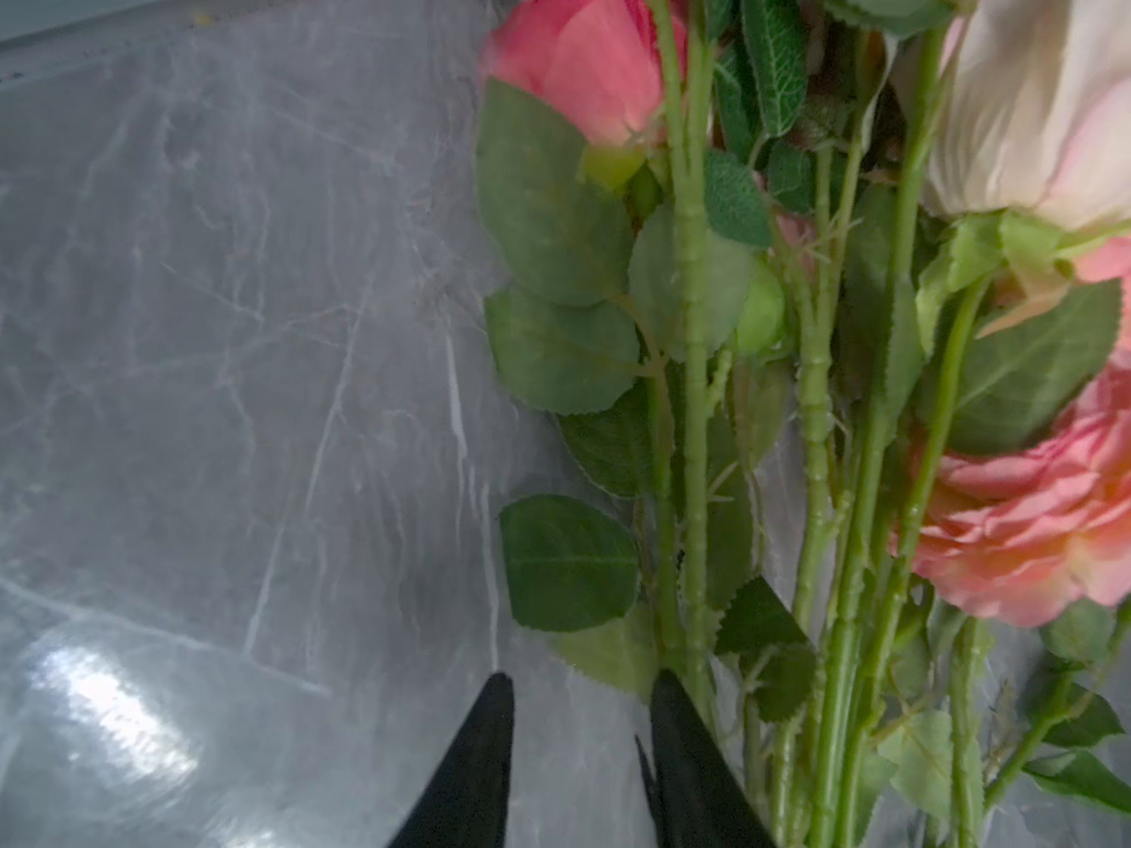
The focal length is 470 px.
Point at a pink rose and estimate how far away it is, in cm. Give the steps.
Location: (1048, 525)
Endpoints: (1043, 442), (1128, 592)
Size in the image = sqrt((1128 - 1043)^2 + (592 - 442)^2) = 172 px
Physical size ≈ 4.6 cm
Depth = focal length * physical size / size in the image = 470 * 4.6 / 172 = 12.6 cm
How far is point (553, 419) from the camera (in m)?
0.142
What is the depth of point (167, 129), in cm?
11.1
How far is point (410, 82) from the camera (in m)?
0.134
